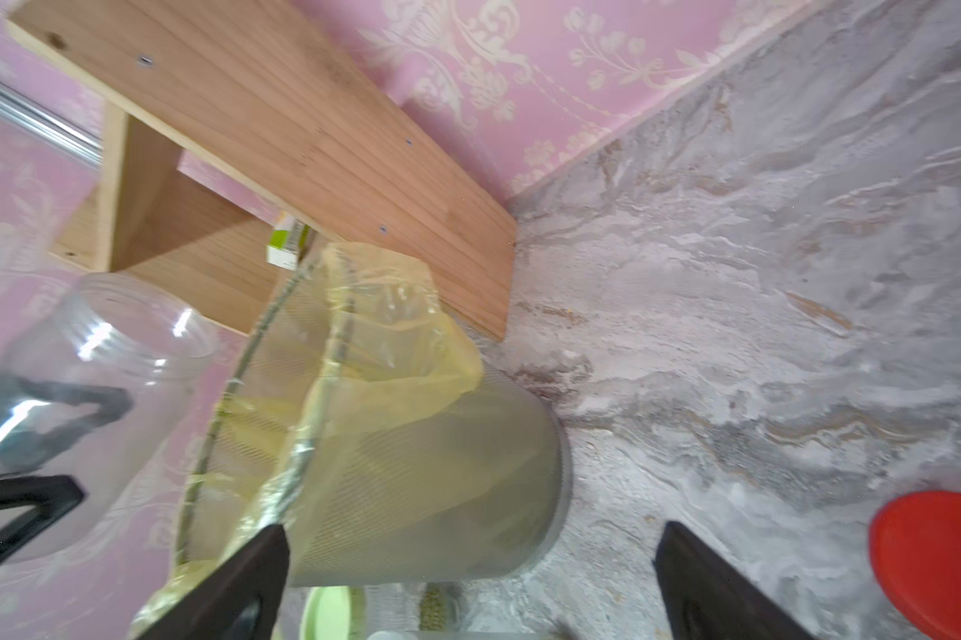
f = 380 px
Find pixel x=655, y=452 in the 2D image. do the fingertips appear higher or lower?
lower
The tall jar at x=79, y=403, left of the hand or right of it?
left
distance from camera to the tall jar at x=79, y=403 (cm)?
roughly 16.8 cm
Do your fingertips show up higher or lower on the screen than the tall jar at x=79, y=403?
lower
